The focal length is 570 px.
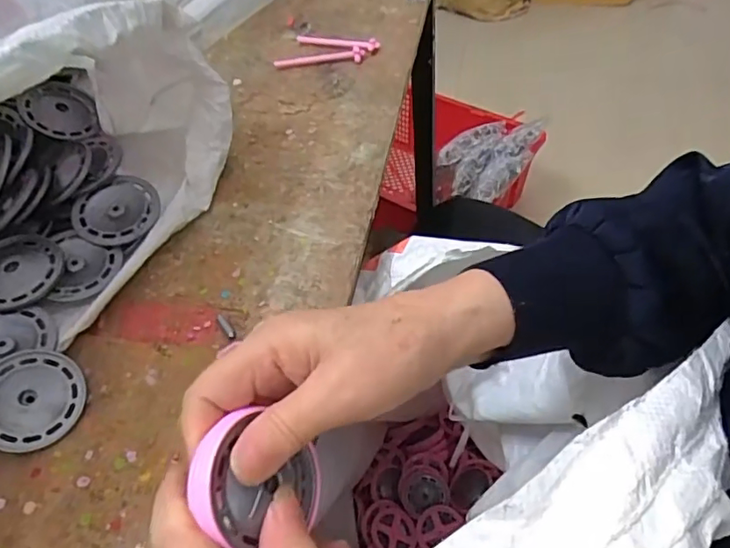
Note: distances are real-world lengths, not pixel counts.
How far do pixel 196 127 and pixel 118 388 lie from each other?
7.97 inches

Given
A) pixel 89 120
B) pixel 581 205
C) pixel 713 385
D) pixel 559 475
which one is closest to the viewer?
pixel 559 475

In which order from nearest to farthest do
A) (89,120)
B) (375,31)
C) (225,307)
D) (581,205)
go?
(581,205) < (225,307) < (89,120) < (375,31)

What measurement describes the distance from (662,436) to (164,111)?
1.357ft

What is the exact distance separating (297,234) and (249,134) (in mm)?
132

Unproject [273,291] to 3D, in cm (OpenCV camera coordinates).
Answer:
(-6.1, 1.2, 38.5)

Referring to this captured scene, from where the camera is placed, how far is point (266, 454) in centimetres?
22.9

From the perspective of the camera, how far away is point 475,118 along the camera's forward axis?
137.3 centimetres

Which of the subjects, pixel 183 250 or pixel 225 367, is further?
pixel 183 250

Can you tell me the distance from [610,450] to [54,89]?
0.476m

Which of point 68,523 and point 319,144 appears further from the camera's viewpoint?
point 319,144

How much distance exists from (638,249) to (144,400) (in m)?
0.291

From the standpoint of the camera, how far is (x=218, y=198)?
1.463 ft

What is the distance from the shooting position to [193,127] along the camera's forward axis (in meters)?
0.439

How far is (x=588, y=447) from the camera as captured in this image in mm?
244

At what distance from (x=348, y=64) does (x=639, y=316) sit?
37.1 centimetres

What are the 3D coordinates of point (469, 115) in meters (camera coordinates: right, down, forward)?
(0.255, -0.384, 1.364)

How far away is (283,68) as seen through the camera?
55.3 cm

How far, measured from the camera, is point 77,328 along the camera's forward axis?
36.8 centimetres

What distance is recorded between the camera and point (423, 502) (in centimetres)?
77.0

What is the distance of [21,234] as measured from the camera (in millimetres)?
397

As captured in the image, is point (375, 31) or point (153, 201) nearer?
point (153, 201)

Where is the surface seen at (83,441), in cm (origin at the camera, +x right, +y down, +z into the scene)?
(-16.0, 9.5, 33.2)
